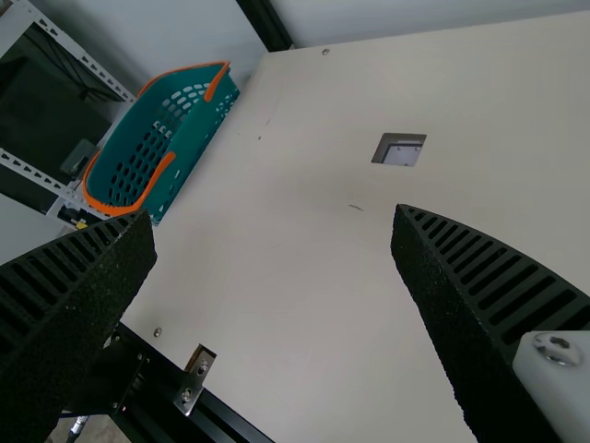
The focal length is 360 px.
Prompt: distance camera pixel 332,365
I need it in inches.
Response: 15.3

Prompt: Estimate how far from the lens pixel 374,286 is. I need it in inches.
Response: 16.0

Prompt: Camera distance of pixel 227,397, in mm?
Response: 432

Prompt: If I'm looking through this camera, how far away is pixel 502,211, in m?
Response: 0.375

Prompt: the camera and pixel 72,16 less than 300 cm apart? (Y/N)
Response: Y.

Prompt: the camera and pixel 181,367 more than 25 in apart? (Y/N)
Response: N.

